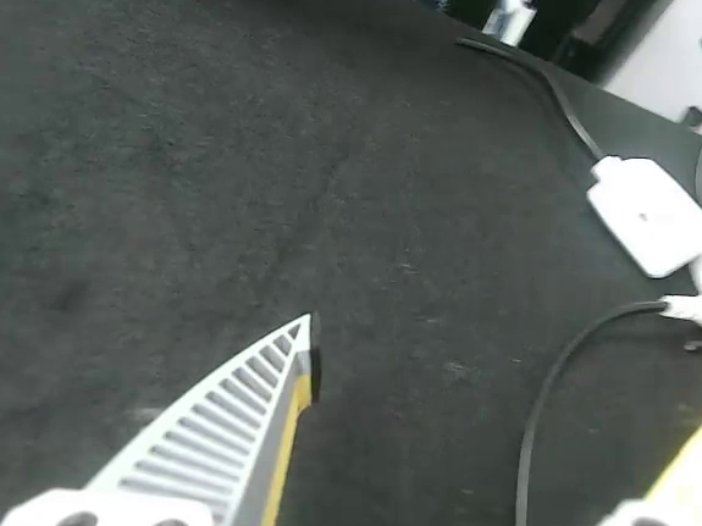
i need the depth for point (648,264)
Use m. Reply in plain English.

From the viewpoint of this photo, point (648,264) is 0.245 meters away.

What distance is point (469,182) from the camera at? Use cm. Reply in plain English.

The depth of point (469,182) is 25.4 centimeters.

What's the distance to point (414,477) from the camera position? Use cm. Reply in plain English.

Point (414,477) lies at roughly 17.0 centimeters from the camera.

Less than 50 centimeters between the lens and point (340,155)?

yep

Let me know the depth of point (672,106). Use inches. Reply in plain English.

In camera coordinates, point (672,106) has a depth of 51.2 inches.

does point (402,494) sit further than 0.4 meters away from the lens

nope

